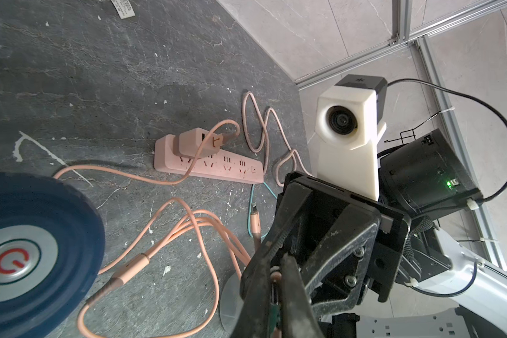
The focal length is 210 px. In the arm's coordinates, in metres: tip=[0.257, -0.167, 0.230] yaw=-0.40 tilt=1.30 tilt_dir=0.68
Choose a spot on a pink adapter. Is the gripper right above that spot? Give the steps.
Pink adapter: at (197, 142)
Going straight down, the gripper lands at: (67, 282)
Gap right in the image ≈ 0.043 m
Gap up in the image ≈ 0.139 m
Image right, in the arm's axes = (cos(yaw), sin(yaw)) = (cos(-0.40), sin(-0.40)) = (0.921, -0.389)
Image up, in the arm's axes = (-sin(yaw), cos(yaw)) = (0.389, 0.921)
Move = gap right * image right + gap up * image up = 0.043 * (0.921, -0.389) + 0.139 * (0.389, 0.921) = (0.094, 0.111) m
Goal = tip + move = (0.257, -0.167) + (0.094, 0.111) = (0.351, -0.056) m
Length of the move = sqrt(0.094^2 + 0.111^2) = 0.145 m
Lined up (within 0.02 m)? 0.145 >= 0.02, so no
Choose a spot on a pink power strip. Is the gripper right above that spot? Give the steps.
Pink power strip: at (223, 168)
Going straight down, the gripper lands at: (67, 282)
Gap right in the image ≈ 0.134 m
Gap up in the image ≈ 0.158 m
Image right, in the arm's axes = (cos(yaw), sin(yaw)) = (cos(-0.40), sin(-0.40)) = (0.921, -0.389)
Image up, in the arm's axes = (-sin(yaw), cos(yaw)) = (0.389, 0.921)
Move = gap right * image right + gap up * image up = 0.134 * (0.921, -0.389) + 0.158 * (0.389, 0.921) = (0.185, 0.093) m
Goal = tip + move = (0.257, -0.167) + (0.185, 0.093) = (0.442, -0.074) m
Length of the move = sqrt(0.185^2 + 0.093^2) = 0.207 m
Lined up (within 0.02 m)? 0.207 >= 0.02, so no
